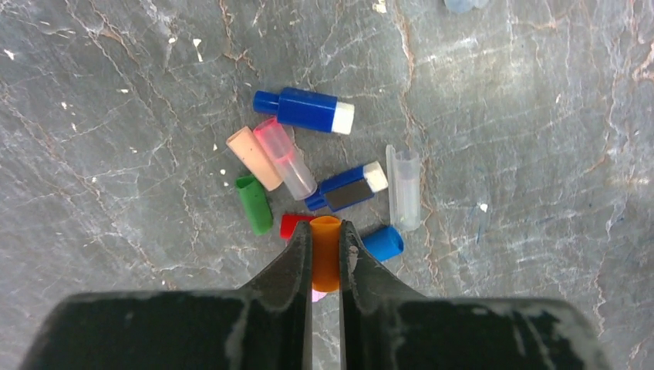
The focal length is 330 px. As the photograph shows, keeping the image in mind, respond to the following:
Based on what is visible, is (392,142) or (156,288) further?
(156,288)

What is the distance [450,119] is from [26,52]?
0.18 m

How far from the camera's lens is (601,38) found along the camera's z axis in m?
0.12

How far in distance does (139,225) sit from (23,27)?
105 mm

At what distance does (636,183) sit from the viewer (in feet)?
0.51

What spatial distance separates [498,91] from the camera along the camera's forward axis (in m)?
0.14

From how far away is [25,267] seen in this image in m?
0.22

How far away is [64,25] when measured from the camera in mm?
134

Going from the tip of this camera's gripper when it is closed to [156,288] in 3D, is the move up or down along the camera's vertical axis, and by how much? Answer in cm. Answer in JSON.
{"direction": "down", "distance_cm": 5.0}

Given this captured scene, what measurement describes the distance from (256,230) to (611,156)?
0.557ft

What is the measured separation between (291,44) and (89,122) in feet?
0.35

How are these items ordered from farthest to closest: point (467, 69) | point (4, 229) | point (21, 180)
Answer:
point (4, 229) > point (21, 180) > point (467, 69)

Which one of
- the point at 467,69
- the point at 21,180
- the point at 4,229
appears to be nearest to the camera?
the point at 467,69

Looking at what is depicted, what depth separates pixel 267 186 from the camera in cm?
15.8

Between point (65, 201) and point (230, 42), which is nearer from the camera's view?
point (230, 42)

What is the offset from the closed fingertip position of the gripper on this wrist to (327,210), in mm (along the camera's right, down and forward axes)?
(-1, -6, 25)

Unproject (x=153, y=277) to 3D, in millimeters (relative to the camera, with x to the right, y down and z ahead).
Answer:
(-116, 60, 215)

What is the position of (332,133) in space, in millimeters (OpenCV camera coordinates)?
(0, -24, 152)

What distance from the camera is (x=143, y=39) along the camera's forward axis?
13.5 cm

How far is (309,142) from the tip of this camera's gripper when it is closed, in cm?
4.0

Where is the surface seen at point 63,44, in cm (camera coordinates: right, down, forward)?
(-11.3, -6.0, 13.9)

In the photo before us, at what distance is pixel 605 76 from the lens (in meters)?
0.13

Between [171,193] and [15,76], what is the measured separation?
82mm

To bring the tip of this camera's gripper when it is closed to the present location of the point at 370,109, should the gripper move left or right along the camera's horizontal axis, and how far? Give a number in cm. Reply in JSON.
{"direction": "right", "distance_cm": 1.9}

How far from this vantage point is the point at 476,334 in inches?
1.26

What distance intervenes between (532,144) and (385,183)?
67 mm
